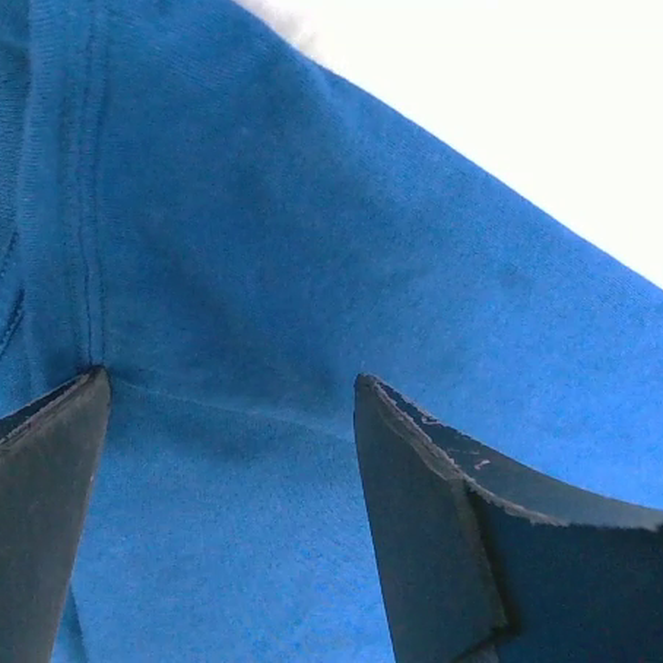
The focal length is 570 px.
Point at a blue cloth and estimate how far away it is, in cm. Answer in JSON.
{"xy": [170, 203], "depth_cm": 13.3}
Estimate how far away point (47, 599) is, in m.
0.11
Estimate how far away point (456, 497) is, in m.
0.07
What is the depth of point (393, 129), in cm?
13.6
